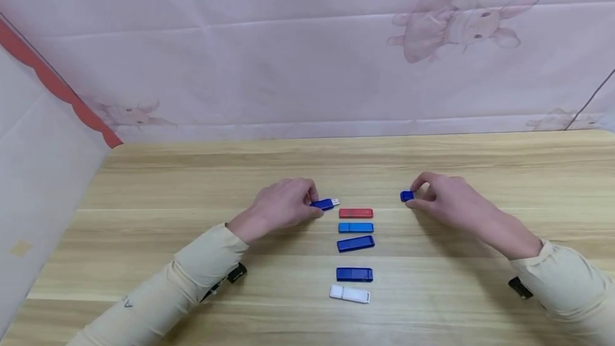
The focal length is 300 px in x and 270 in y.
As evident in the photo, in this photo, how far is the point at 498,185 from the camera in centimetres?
51.2

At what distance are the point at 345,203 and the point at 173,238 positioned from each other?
0.30 m

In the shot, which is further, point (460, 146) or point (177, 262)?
point (460, 146)

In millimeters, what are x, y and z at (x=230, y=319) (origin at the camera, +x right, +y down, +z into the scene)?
(-108, 227, 407)

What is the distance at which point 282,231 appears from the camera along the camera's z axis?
1.585 ft

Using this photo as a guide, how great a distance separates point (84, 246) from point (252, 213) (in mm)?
335

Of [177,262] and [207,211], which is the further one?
[207,211]

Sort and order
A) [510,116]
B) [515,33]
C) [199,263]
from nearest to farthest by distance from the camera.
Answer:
[199,263], [515,33], [510,116]

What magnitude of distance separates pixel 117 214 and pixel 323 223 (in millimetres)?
369

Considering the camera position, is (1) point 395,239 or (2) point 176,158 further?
(2) point 176,158

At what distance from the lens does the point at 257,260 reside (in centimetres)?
45.4

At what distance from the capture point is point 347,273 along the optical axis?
43.2 centimetres

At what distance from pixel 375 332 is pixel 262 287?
16.9 cm

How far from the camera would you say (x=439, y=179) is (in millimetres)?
423

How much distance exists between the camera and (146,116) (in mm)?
582

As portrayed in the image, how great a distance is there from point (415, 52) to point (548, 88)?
0.25m

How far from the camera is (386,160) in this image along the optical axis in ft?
1.86

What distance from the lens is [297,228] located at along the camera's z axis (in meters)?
0.48

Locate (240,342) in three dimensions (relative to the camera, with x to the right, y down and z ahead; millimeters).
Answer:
(-89, 251, 388)

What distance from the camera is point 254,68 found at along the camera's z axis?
0.51m

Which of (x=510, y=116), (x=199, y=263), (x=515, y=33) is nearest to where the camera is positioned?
(x=199, y=263)

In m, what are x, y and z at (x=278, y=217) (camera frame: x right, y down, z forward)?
(-0.038, 0.065, 0.384)

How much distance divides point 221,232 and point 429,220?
30.6 centimetres
